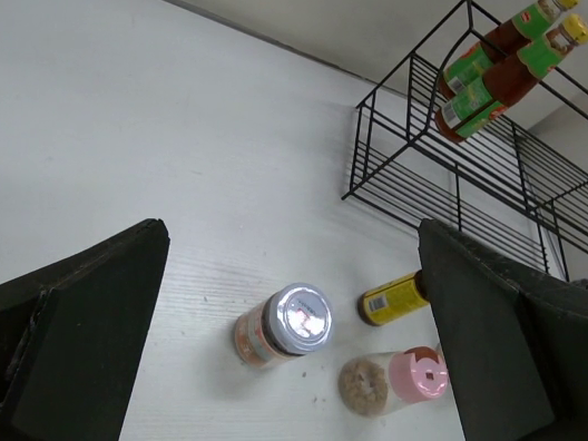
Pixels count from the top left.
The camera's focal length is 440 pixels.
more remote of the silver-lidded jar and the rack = rack
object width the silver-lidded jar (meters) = 0.055
